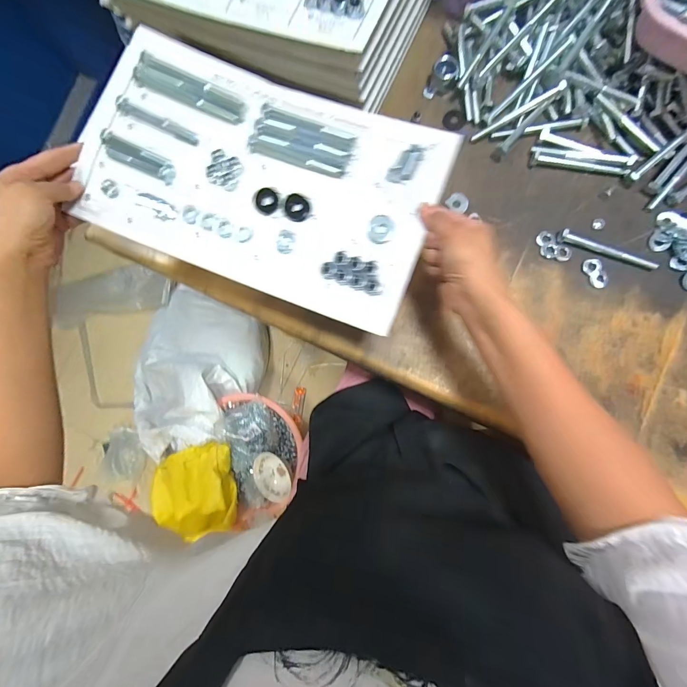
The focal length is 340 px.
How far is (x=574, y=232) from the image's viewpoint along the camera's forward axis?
0.426 m

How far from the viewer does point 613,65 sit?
1.369ft

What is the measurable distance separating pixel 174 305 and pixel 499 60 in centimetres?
108.8

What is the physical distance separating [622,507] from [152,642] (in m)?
0.327

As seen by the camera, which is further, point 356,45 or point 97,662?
point 356,45

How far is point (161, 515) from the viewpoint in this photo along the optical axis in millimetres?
1037

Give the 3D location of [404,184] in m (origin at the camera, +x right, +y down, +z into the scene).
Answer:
(0.065, -0.169, 0.361)

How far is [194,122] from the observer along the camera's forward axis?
1.250ft

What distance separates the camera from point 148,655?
0.189 meters

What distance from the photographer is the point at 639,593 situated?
224 mm

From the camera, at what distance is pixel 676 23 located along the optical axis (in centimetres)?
33.7

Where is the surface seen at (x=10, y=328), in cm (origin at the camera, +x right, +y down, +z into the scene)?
(-31.4, -1.5, 32.0)

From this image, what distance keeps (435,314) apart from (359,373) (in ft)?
0.526

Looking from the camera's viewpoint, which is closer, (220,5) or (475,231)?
(475,231)

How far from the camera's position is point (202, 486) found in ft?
3.292

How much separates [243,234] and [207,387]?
0.758m

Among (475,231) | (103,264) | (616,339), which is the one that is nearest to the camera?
(475,231)

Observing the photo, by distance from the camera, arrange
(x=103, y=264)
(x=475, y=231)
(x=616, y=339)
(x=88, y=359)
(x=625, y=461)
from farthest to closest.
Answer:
(x=103, y=264), (x=88, y=359), (x=616, y=339), (x=475, y=231), (x=625, y=461)

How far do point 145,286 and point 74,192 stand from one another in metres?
1.023

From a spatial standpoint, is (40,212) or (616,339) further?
(616,339)

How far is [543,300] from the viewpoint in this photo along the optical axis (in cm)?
42.4

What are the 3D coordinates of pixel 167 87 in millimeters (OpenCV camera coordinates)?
(-195, -283, 375)

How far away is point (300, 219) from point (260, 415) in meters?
0.767
